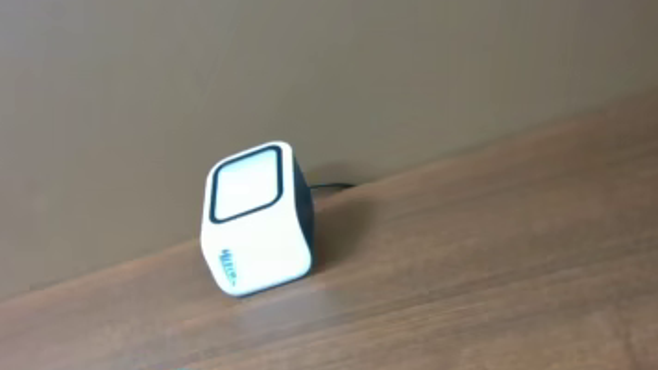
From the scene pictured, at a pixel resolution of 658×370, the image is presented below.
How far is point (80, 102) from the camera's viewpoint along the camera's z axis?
2.088 feet

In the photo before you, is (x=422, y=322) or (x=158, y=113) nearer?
(x=422, y=322)

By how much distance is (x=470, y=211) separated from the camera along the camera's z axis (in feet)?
1.650

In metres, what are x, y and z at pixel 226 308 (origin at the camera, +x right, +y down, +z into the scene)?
(-0.088, 0.107, 0.525)

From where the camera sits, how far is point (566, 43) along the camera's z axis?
558 millimetres

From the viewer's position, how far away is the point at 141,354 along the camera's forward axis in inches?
20.32

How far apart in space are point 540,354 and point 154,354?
32.2 cm

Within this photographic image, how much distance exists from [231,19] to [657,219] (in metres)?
0.409

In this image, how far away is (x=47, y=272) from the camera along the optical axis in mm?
738

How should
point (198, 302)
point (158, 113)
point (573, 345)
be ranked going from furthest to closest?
1. point (158, 113)
2. point (198, 302)
3. point (573, 345)

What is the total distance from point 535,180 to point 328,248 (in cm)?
19.2

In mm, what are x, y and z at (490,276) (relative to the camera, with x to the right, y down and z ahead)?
(114, 65, 415)

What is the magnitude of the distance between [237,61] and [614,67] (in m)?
0.365

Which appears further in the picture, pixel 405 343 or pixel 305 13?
pixel 305 13

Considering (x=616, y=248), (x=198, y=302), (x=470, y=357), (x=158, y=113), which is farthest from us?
(x=158, y=113)

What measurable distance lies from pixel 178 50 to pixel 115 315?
10.57 inches

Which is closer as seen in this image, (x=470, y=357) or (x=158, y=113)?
(x=470, y=357)

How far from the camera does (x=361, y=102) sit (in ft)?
1.986

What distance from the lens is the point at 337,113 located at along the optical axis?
0.613m

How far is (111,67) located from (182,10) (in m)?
0.097

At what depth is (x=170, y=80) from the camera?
0.616 m

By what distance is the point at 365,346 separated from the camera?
40.2 centimetres

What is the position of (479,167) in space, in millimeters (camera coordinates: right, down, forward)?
(145, -17, 569)
